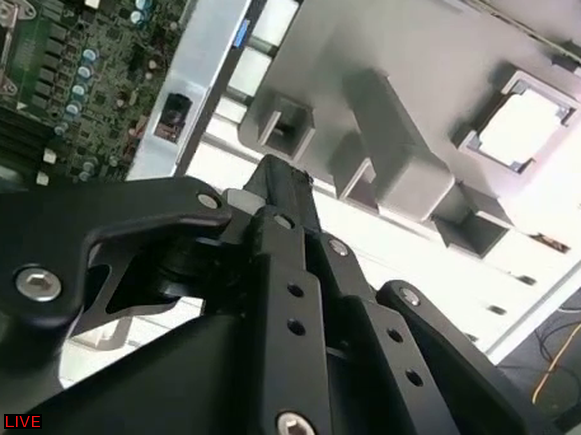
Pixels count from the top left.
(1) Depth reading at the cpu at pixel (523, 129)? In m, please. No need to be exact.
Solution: 0.36 metres.
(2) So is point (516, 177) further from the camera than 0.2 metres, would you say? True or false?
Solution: True.
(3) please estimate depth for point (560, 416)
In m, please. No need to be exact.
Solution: 1.93 metres.
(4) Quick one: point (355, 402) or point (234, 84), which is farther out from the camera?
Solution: Point (234, 84).
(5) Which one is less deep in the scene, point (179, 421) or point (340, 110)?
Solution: Point (179, 421).
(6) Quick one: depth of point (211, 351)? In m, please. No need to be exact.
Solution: 0.08 metres.
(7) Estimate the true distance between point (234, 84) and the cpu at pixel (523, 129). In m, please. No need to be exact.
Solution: 0.20 metres.
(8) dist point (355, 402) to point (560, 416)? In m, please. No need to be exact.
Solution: 2.20 metres.
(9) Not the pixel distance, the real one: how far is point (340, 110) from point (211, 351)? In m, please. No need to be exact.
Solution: 0.30 metres.
